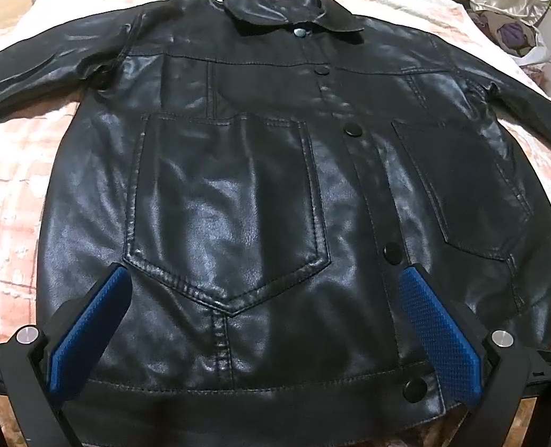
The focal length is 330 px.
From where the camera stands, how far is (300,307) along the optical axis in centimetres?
18.5

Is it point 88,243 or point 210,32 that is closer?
point 88,243

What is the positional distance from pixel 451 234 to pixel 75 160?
289 millimetres

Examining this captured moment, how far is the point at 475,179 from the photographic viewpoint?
0.268m

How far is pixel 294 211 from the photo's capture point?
21.5cm

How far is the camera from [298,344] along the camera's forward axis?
17.4 centimetres

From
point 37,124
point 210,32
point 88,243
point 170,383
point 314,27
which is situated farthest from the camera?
point 314,27

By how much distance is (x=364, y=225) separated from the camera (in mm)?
220

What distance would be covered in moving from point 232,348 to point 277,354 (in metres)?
0.024

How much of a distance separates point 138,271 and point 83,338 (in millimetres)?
102

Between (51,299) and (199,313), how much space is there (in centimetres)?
8.9

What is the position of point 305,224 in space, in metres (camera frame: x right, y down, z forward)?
(0.019, 0.000, 0.212)

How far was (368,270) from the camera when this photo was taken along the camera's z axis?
0.669ft

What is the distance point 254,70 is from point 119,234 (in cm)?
21.4

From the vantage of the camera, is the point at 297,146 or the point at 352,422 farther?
the point at 297,146

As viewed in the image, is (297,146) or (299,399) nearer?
(299,399)

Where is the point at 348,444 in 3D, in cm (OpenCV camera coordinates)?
(4.0, 12.2, 14.5)

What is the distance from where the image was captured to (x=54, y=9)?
0.379 meters

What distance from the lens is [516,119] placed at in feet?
1.163

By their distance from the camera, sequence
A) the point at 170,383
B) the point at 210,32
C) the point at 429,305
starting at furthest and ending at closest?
the point at 210,32 → the point at 170,383 → the point at 429,305

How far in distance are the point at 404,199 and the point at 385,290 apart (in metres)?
0.078

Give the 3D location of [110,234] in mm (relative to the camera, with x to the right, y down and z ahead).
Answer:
(-101, 9, 183)

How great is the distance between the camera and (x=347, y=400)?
0.160 m
